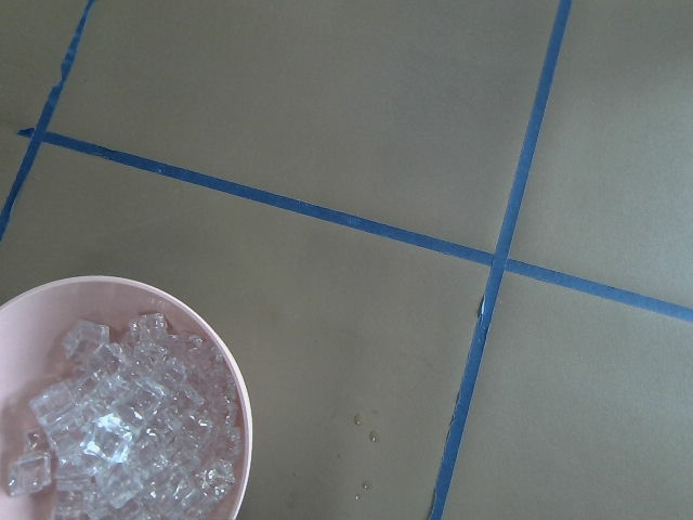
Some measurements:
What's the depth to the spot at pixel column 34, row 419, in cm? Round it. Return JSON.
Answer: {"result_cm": 35}
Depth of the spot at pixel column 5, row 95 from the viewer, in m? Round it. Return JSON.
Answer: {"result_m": 0.44}
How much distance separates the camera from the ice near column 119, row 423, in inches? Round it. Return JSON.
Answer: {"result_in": 13}
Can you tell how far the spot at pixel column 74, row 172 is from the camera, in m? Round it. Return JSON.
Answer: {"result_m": 0.42}
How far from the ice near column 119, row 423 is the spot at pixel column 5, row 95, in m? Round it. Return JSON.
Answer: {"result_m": 0.31}
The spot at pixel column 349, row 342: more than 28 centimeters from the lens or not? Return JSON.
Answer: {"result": true}
